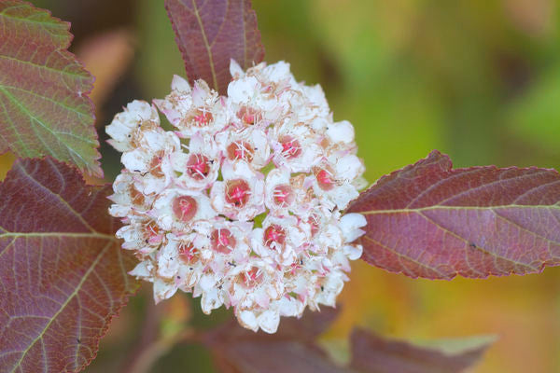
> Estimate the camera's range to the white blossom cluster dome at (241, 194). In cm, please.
12.8cm
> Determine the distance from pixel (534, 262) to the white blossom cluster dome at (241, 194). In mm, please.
48mm
